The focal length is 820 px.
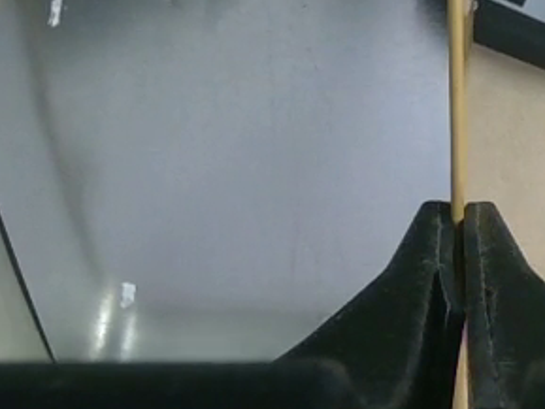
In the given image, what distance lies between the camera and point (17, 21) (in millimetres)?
192

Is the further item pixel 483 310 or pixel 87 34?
pixel 87 34

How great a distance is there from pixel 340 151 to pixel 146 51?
0.157 ft

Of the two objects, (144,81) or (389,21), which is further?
(144,81)

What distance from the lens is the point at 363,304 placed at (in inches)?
3.80

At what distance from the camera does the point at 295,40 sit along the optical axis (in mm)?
177

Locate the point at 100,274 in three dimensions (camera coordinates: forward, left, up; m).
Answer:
(0.232, 0.043, -0.018)

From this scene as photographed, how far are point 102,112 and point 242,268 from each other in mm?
52

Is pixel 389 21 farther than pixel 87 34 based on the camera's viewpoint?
No

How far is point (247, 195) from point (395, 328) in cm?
12.1

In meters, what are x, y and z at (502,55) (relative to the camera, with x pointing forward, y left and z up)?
(0.248, -0.071, 0.047)

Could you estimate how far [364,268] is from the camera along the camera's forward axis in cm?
20.7

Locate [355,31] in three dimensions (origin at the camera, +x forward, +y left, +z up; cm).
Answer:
(17.1, -1.7, 3.6)

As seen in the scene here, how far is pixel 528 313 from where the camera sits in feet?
0.291

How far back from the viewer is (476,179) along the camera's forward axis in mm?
264

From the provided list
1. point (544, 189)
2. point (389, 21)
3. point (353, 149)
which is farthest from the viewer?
point (544, 189)

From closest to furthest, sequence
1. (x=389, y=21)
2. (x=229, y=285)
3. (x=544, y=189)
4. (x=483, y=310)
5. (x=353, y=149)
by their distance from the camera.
(x=483, y=310)
(x=389, y=21)
(x=353, y=149)
(x=229, y=285)
(x=544, y=189)

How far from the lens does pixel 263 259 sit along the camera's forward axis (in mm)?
217

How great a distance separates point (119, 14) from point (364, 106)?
0.056 m

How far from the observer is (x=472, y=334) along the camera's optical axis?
0.279 feet

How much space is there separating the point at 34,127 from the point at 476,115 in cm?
12.7

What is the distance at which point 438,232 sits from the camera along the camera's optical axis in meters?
0.121

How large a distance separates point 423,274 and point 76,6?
0.381 ft
